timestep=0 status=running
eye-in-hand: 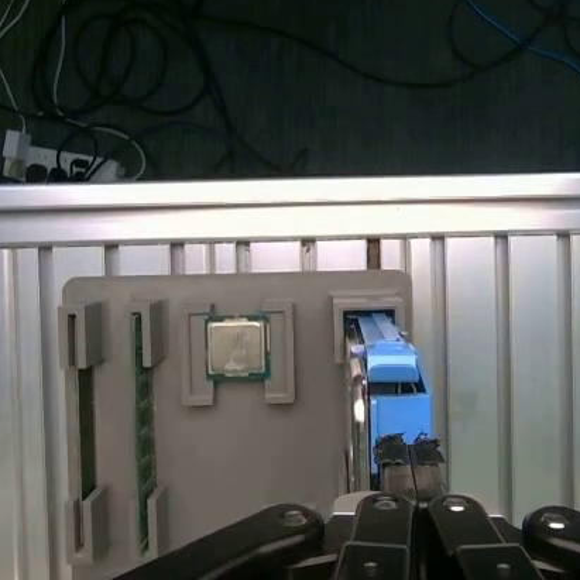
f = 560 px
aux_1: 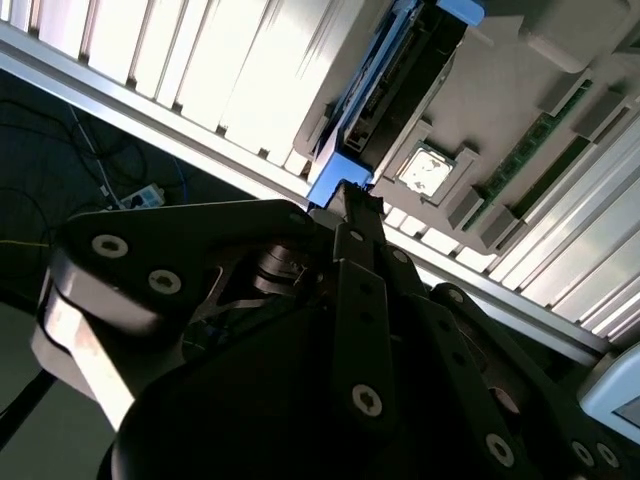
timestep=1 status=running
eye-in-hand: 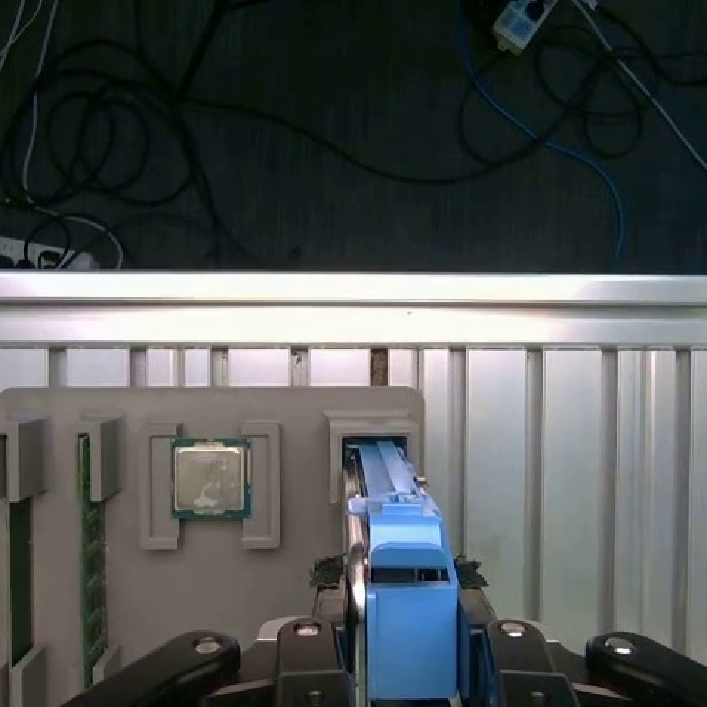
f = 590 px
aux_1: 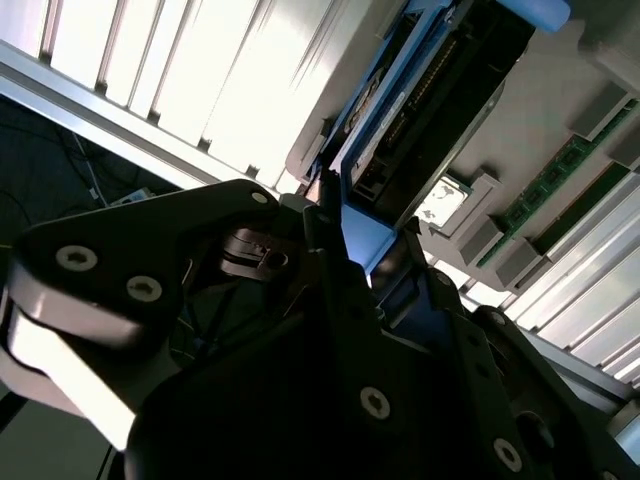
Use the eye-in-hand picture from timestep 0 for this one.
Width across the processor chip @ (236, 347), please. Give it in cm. Roughly 3.5 cm.
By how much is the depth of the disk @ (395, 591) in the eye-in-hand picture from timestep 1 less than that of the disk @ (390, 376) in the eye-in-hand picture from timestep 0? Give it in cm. 5.3 cm.
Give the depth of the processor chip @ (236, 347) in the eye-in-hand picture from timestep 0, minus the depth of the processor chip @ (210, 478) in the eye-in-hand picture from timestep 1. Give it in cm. 4.9 cm.
